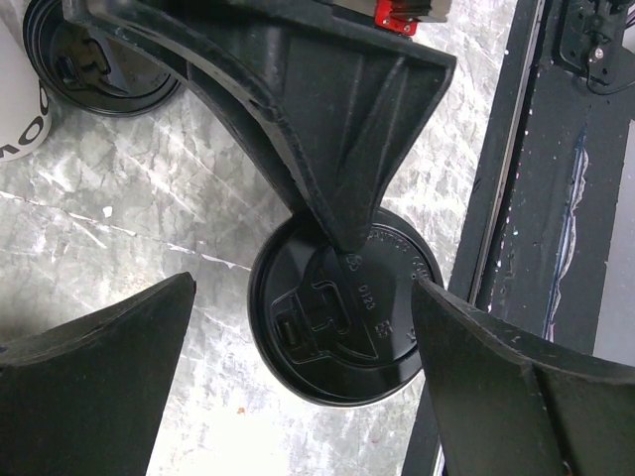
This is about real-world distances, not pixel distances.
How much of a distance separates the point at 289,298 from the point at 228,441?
16.2 cm

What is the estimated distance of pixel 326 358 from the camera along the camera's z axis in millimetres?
151

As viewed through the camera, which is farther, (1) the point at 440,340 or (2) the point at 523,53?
(2) the point at 523,53

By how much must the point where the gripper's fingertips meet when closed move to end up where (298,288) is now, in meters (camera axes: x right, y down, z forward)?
(-0.001, 0.001, 0.006)

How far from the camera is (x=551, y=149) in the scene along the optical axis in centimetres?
35.0

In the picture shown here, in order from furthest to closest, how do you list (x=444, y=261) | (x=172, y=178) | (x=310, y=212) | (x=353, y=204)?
(x=444, y=261)
(x=172, y=178)
(x=310, y=212)
(x=353, y=204)

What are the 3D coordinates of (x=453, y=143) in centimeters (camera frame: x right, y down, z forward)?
(11.5, -8.1, 32.4)

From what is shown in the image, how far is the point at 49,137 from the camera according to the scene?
0.241m

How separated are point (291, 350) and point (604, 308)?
34.3 cm

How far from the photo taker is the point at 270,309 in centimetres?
15.4

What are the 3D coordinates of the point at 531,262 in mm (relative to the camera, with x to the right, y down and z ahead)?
(188, 19, 337)

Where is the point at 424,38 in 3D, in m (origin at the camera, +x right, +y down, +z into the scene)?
(0.090, -0.169, 0.322)

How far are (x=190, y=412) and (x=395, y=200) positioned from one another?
211mm

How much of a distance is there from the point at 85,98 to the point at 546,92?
0.376 m

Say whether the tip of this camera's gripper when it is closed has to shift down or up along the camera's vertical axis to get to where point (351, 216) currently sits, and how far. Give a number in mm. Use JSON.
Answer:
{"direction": "up", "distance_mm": 27}

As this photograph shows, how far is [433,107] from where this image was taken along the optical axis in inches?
5.08

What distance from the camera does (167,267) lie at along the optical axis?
0.840ft

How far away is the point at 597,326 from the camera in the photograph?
350mm

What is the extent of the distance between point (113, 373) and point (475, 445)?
87 mm

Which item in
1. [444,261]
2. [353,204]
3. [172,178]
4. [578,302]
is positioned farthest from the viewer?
[578,302]

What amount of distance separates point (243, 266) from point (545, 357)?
216 mm

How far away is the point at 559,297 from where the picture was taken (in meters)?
0.338

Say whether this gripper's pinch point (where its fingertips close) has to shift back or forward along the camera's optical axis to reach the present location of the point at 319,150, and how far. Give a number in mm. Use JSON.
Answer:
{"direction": "back", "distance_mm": 27}

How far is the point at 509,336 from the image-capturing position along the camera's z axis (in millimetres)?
89

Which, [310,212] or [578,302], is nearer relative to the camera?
[310,212]

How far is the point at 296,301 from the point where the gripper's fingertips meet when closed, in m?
0.009

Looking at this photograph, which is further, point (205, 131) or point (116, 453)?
point (205, 131)
